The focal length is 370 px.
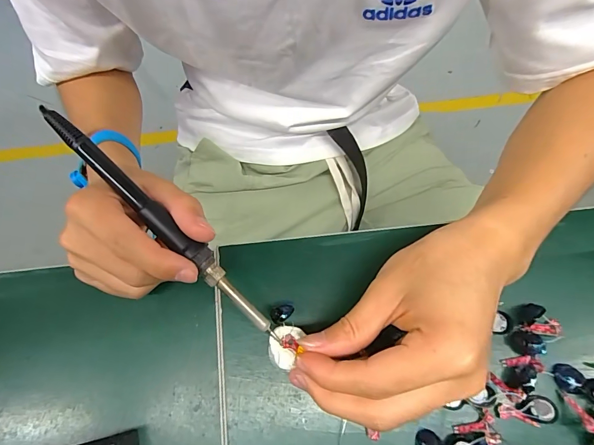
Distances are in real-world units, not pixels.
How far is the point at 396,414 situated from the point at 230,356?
4.61 inches

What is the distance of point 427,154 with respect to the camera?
543 mm

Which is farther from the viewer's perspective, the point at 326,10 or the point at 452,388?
the point at 326,10

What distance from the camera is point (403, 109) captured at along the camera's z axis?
531mm

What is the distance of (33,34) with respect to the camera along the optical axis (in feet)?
1.056

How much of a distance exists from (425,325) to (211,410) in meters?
0.152

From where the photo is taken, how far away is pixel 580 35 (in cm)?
28.0

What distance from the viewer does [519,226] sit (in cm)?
23.1

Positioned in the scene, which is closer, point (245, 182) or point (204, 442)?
point (204, 442)

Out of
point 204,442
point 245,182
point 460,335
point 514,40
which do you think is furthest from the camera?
point 245,182

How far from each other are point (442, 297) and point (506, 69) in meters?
0.233

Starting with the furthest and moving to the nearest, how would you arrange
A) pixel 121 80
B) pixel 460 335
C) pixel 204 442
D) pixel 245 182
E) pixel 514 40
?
pixel 245 182
pixel 121 80
pixel 514 40
pixel 204 442
pixel 460 335

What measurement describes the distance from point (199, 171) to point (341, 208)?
0.655 feet

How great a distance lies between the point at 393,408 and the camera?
0.190 meters

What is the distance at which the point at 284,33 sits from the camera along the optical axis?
0.312 meters

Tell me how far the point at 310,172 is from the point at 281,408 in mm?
308

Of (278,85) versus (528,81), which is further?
(278,85)

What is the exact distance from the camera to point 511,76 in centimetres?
32.2

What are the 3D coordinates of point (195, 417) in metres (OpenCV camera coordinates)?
(-0.069, 0.129, 0.245)

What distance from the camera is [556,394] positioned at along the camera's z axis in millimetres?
263

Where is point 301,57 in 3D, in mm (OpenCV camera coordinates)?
(4, -161, 350)

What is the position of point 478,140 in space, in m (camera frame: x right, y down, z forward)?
(0.556, -0.258, 1.172)

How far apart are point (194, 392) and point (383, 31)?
336mm
